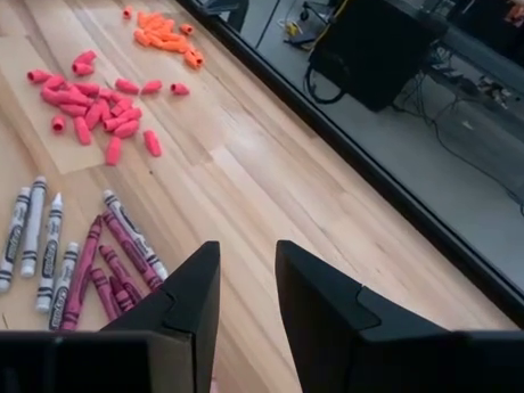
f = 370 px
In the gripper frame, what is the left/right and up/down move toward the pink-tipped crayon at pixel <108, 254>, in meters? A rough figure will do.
Left: 0.09 m / down: 0.08 m
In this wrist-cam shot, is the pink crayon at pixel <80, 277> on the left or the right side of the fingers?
Left
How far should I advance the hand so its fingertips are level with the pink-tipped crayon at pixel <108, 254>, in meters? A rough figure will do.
0.13 m
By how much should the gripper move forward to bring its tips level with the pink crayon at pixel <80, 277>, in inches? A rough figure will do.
4 in
